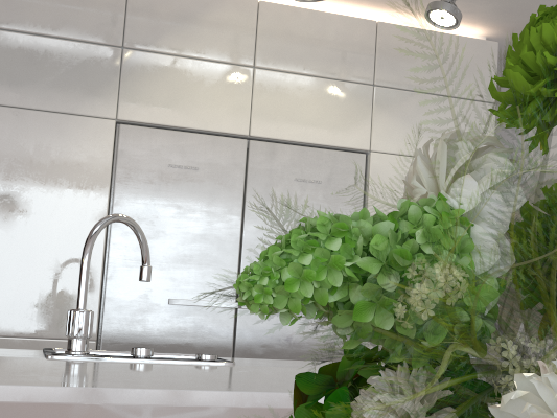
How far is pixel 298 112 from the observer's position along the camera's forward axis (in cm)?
416

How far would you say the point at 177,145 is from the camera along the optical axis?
4.02m

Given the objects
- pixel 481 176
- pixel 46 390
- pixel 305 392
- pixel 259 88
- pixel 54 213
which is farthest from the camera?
pixel 259 88

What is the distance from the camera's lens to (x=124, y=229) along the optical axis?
3929 mm

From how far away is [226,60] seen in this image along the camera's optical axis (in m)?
4.10

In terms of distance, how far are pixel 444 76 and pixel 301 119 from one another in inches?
151

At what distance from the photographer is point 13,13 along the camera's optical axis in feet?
12.8

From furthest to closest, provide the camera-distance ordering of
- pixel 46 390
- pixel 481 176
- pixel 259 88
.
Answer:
pixel 259 88, pixel 46 390, pixel 481 176

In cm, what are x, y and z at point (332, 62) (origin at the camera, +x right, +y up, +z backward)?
(25, 67, -423)

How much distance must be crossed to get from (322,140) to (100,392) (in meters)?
2.38

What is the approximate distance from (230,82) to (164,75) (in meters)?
0.28

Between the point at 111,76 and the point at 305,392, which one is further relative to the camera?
the point at 111,76

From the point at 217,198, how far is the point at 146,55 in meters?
0.67

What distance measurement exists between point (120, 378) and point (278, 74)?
228 centimetres

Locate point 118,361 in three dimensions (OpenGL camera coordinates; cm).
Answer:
(-41, -40, -246)

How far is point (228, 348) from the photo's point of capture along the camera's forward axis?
399 centimetres

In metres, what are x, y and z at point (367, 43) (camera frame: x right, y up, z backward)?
(0.41, 0.77, -4.28)

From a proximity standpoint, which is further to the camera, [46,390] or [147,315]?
[147,315]

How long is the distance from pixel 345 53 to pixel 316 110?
0.31 m

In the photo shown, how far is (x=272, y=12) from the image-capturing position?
13.7 feet

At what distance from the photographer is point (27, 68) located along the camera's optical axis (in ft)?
12.8

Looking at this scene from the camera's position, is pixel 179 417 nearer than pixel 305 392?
No

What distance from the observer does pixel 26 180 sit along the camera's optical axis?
151 inches
